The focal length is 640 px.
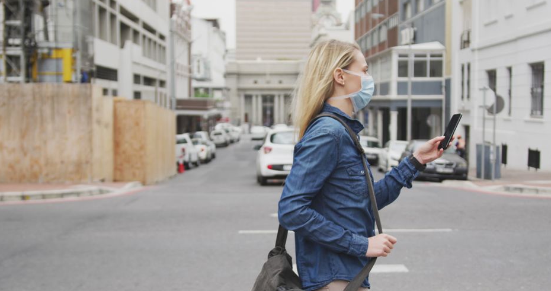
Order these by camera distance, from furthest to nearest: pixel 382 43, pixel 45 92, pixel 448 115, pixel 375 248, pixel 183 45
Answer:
pixel 183 45 → pixel 382 43 → pixel 448 115 → pixel 45 92 → pixel 375 248

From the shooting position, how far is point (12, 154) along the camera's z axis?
57.7 feet

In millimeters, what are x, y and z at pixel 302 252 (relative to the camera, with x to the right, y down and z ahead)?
(118, 465, 2794)

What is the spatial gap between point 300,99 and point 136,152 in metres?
17.2

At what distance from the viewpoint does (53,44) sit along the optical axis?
25.6 m

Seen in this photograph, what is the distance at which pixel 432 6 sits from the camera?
42038 mm

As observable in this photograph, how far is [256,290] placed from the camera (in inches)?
111

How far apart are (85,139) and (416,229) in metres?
11.1

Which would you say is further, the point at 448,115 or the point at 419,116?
the point at 419,116

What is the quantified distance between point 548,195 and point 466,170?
7347 millimetres

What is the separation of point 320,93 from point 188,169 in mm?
29694

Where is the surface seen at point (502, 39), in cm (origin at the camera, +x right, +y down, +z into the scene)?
(982, -459, 2764)

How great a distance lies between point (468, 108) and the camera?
33.5 metres

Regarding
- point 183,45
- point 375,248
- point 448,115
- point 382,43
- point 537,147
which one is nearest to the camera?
point 375,248

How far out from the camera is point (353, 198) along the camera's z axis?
9.03 ft

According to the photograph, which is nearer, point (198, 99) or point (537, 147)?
point (537, 147)

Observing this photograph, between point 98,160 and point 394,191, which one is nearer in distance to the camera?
point 394,191

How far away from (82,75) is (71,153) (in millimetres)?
10335

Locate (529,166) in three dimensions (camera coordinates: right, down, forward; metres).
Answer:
(9.98, 0.81, 25.04)

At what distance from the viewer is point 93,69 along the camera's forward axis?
95.2 feet

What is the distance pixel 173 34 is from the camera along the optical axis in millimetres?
69640

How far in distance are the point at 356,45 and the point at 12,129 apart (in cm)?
1630

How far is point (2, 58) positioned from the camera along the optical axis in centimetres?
2492
